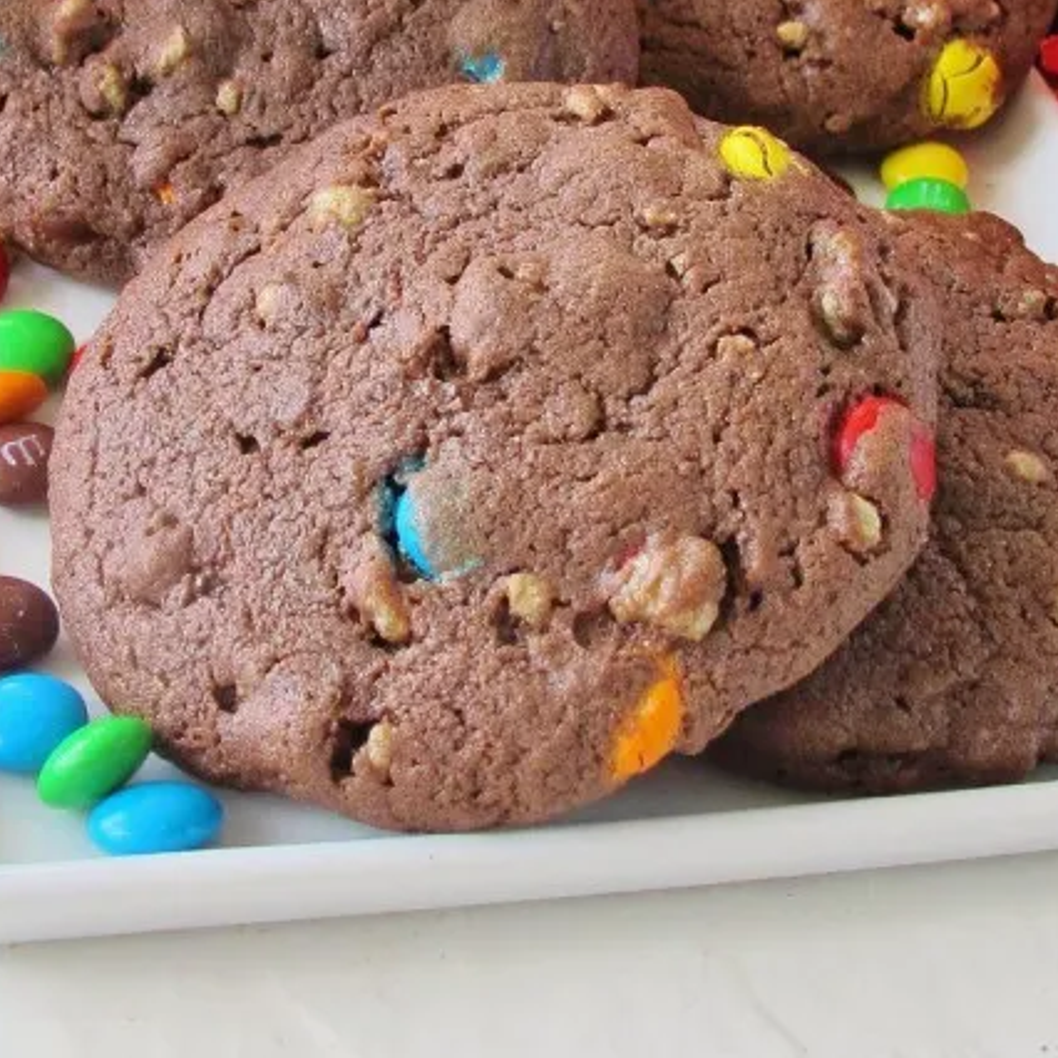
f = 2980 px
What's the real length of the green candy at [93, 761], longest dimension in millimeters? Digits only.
13
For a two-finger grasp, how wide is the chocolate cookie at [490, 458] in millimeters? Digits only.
93
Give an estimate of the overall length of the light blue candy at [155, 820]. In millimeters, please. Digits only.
13
